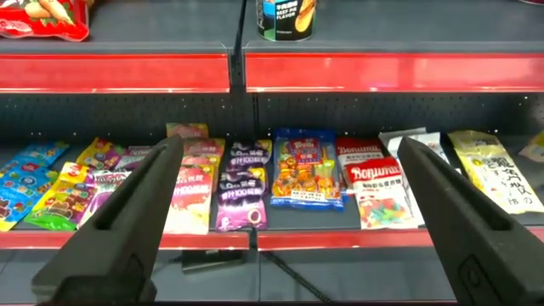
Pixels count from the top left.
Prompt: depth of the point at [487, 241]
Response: 74 mm.

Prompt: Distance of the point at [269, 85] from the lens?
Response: 299 mm.

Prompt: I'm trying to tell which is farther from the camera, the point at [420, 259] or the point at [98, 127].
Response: The point at [420, 259].

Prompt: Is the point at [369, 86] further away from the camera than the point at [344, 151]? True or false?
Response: False.

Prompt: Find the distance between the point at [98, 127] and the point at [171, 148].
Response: 784 mm.

